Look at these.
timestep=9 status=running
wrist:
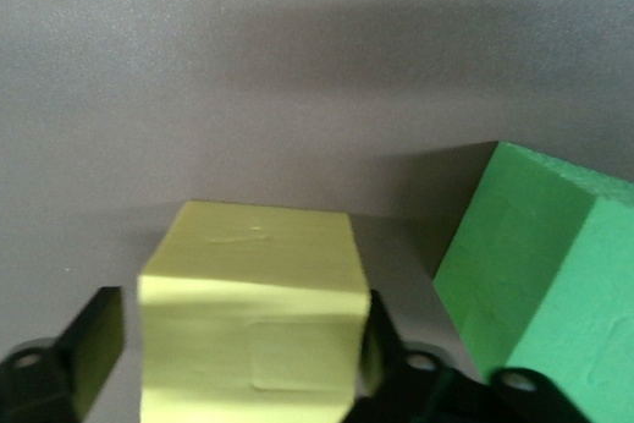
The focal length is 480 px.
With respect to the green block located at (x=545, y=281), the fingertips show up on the left side of the frame.
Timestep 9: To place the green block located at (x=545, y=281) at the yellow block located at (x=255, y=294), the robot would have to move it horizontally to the left in the image.
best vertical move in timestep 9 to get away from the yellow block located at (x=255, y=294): down
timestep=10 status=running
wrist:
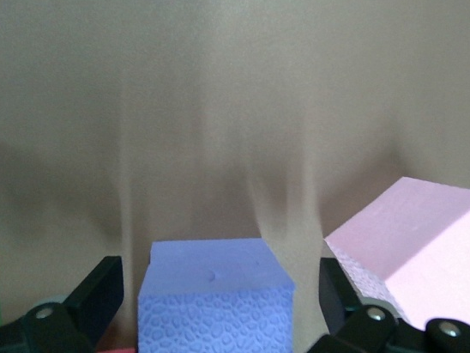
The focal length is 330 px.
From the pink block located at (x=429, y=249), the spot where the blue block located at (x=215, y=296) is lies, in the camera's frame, 0.089 m to the left, 0.011 m down and 0.020 m back.
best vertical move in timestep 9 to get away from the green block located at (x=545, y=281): down
